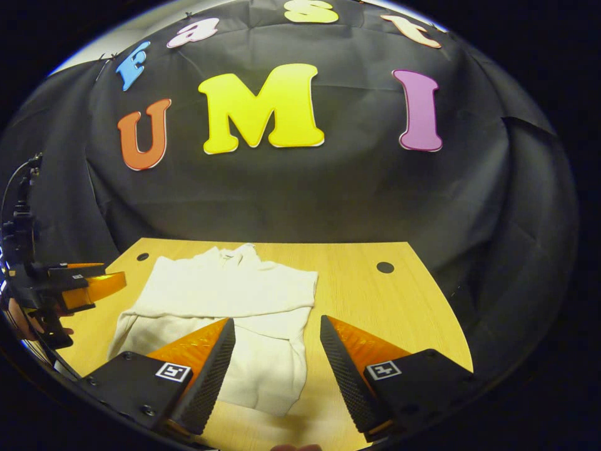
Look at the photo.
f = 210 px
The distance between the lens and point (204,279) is 49 cm.
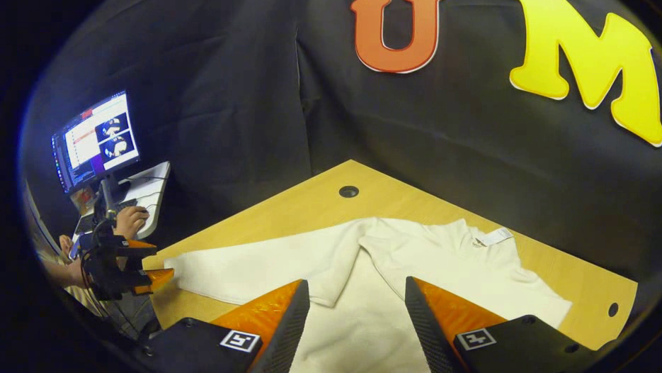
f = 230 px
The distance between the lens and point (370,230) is 48 cm.
